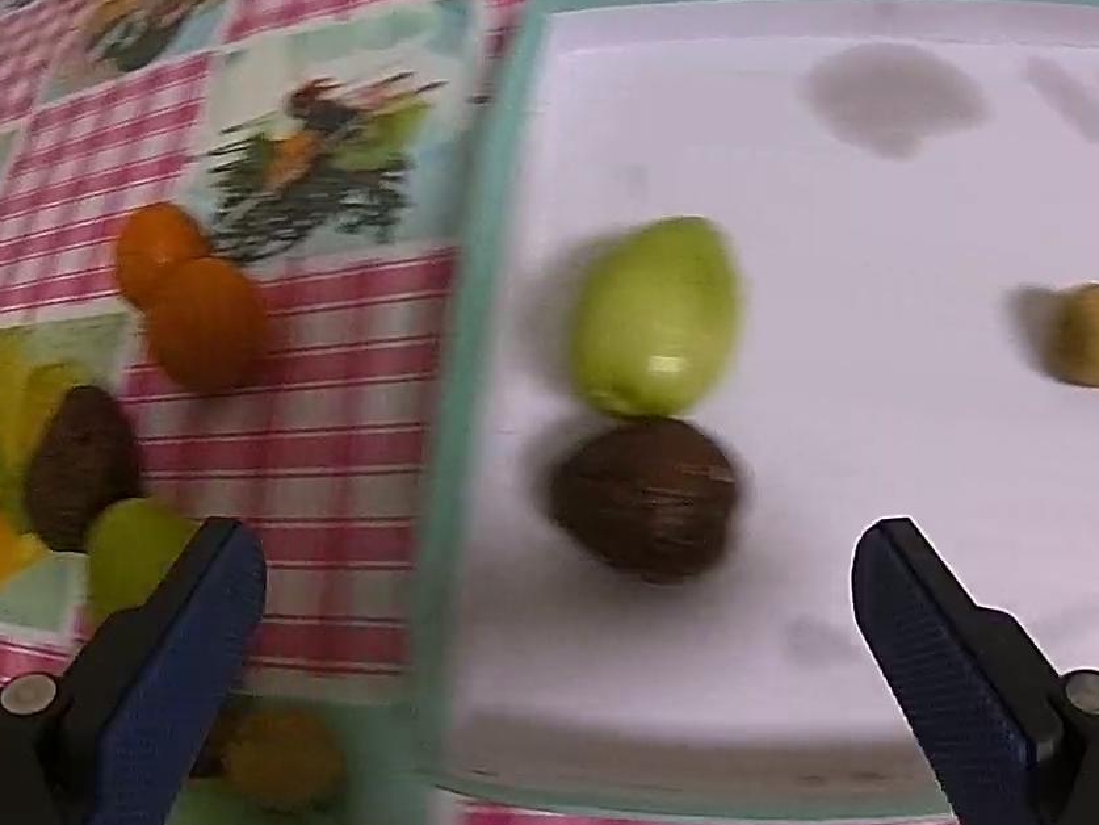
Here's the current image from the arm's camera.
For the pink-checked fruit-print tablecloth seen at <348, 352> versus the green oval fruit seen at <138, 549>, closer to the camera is the green oval fruit.
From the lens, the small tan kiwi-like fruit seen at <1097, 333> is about 15.8 centimeters away.
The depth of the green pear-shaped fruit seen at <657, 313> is 16.8 centimeters.
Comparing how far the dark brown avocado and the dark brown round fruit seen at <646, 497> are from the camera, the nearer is the dark brown round fruit.
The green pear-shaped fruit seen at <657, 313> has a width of 3.8 centimeters.
